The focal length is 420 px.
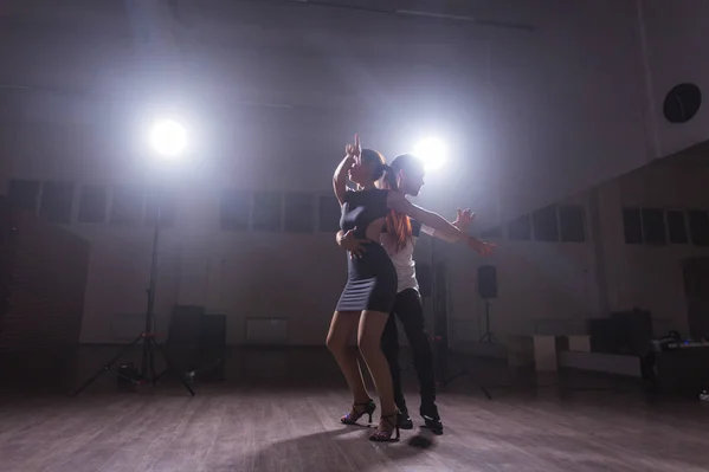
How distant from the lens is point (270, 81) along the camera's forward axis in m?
6.15

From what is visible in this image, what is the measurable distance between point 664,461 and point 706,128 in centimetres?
282

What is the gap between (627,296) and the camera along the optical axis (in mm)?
8190

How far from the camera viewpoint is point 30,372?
4.50 m

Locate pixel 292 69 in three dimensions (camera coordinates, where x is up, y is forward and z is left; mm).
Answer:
(2341, 5830, 864)

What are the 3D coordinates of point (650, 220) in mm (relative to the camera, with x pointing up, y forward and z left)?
(301, 8124, -5787)

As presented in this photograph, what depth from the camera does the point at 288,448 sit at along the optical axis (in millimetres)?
1683

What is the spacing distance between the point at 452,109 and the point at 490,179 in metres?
1.27

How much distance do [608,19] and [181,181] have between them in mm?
8078

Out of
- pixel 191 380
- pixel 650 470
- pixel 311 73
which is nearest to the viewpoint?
pixel 650 470

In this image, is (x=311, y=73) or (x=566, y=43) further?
(x=311, y=73)

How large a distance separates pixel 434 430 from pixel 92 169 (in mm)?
9268

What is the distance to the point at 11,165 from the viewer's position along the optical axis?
331 inches

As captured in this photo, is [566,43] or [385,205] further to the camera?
[566,43]

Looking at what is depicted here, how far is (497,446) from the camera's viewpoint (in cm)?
178

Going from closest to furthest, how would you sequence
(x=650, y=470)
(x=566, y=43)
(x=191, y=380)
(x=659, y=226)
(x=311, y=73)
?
(x=650, y=470) → (x=191, y=380) → (x=566, y=43) → (x=311, y=73) → (x=659, y=226)

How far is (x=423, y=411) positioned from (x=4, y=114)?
9689mm

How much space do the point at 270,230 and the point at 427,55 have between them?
5.39 meters

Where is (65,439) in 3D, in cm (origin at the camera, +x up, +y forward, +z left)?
(-89, 182, 126)

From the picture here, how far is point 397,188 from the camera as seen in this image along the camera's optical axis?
2038 mm

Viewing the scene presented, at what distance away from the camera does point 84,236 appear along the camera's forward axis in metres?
8.47

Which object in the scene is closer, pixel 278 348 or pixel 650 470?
pixel 650 470

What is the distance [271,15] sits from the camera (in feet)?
15.2
